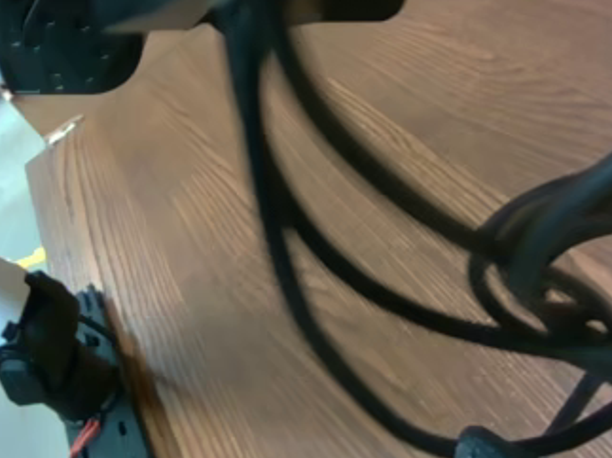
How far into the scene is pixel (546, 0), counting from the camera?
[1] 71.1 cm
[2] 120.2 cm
[1]
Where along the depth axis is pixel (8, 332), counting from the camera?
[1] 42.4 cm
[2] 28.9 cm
[1]
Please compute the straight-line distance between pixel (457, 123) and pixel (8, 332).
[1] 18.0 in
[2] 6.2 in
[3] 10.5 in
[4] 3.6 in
[1]
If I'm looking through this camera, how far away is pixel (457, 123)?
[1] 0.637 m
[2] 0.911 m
[1]
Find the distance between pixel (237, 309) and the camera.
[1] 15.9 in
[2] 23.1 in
[2]
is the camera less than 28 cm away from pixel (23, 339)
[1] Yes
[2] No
[2]
